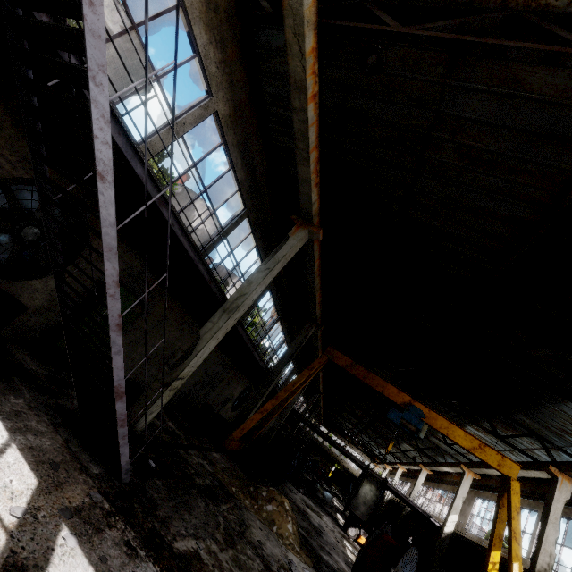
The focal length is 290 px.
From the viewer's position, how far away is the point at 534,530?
15.8m

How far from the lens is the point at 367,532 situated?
17406 mm

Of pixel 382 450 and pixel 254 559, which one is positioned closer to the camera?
pixel 254 559

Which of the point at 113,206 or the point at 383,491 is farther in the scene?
the point at 383,491

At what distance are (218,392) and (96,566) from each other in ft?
48.6

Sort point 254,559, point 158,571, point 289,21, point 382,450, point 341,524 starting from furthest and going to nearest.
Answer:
point 382,450
point 341,524
point 254,559
point 289,21
point 158,571

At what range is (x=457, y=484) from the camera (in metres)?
26.8

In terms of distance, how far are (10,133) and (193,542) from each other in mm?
7696

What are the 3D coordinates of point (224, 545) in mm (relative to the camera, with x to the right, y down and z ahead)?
(-1168, 4954, 5457)

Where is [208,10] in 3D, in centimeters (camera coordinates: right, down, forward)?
(-180, -643, 667)

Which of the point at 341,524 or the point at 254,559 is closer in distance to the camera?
the point at 254,559

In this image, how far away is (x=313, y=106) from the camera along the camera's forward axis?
6641 millimetres

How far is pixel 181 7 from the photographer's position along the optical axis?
628 centimetres

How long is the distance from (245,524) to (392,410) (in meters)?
8.62

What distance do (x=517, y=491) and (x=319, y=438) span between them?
184ft

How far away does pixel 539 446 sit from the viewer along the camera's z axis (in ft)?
48.9

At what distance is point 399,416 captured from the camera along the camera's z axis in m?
13.2

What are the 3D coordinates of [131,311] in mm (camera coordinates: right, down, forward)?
(-4502, 744, 8352)

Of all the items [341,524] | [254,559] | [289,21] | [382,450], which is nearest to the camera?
[289,21]

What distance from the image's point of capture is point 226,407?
64.0ft

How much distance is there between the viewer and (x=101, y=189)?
7.82 feet

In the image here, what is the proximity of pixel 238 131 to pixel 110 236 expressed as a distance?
25.7 feet

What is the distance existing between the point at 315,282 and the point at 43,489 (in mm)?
10647
